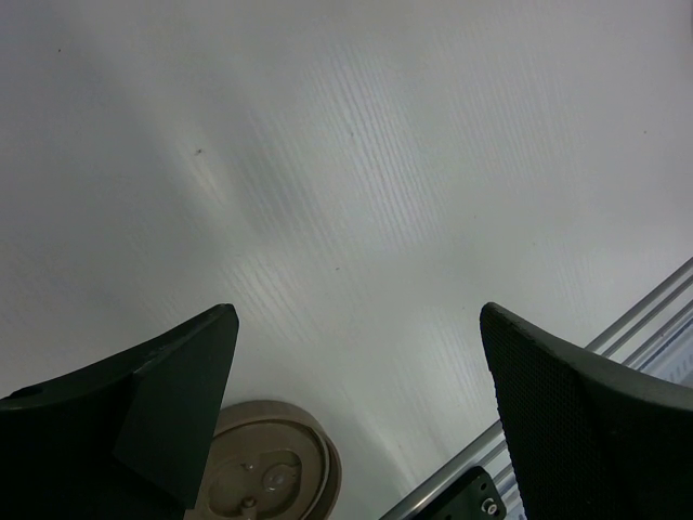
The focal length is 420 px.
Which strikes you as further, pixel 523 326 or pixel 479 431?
pixel 479 431

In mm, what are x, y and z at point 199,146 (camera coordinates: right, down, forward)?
(-78, -58, 215)

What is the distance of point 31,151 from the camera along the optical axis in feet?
0.61

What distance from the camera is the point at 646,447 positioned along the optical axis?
6.3 cm

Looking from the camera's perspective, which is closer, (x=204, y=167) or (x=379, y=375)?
(x=204, y=167)

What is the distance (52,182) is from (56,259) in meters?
0.04

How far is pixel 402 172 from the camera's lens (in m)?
0.27

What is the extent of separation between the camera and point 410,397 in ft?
1.03

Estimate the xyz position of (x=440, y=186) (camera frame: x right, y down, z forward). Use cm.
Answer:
(5.8, -4.9, 28.1)

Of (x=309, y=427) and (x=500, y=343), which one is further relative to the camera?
(x=309, y=427)

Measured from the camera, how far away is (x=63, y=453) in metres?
0.07

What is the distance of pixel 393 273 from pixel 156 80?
0.571ft

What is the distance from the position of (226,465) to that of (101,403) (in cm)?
21.1

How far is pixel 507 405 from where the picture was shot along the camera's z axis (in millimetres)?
123

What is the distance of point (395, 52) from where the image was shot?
0.808ft

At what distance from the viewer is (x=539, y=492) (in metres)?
0.10

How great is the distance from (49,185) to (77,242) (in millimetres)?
28
